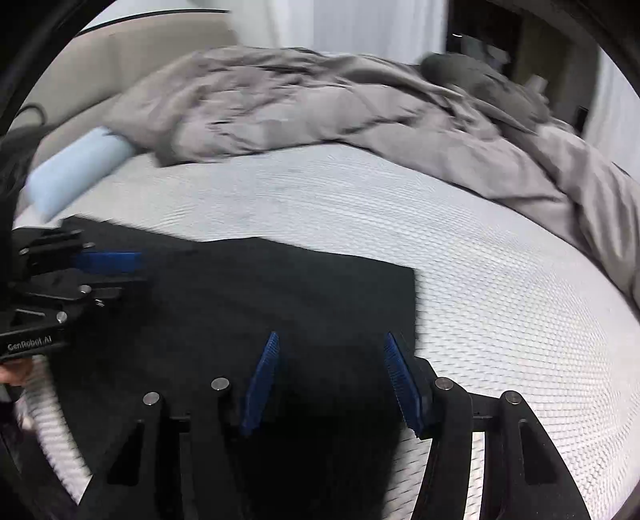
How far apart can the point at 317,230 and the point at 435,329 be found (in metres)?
0.191

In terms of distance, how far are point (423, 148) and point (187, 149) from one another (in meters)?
0.515

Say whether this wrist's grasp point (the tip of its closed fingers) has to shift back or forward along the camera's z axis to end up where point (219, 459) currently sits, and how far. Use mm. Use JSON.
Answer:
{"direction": "back", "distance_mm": 85}

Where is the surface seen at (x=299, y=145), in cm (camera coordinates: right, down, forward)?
(-5.8, -26.5, 46.5)

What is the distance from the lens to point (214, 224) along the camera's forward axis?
34.4 cm

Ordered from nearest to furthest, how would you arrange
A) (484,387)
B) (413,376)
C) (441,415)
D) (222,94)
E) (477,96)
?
(441,415) → (413,376) → (484,387) → (477,96) → (222,94)

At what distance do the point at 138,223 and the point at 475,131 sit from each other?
0.670m

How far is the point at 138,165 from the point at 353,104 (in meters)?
0.632

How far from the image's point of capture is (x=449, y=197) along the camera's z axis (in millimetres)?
339

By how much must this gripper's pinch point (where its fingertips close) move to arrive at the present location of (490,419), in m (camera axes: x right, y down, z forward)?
(0.054, 0.013, -0.072)

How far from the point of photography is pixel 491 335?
220 mm

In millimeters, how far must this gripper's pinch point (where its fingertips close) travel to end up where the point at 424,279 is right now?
178

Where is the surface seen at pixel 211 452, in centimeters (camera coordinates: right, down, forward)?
(-3.0, 4.7, 4.6)

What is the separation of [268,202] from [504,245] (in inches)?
14.15

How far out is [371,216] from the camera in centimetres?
32.6

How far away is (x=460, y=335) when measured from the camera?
0.224 meters

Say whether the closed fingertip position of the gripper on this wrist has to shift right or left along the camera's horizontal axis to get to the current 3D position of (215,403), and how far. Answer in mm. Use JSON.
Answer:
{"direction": "left", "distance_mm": 37}

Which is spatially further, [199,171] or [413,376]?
[199,171]

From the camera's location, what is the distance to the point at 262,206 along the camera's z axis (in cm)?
35.4

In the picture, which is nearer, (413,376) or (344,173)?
(413,376)

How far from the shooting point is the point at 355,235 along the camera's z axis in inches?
12.22

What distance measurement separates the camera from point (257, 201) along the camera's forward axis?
14.27 inches

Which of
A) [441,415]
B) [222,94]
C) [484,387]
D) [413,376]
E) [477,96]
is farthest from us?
[222,94]

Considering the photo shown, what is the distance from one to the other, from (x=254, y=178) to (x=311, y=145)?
0.497 ft

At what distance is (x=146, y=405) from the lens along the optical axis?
0.190ft

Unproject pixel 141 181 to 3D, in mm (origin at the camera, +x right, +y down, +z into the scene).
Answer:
(-478, -230, 460)

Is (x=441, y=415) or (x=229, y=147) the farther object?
(x=229, y=147)
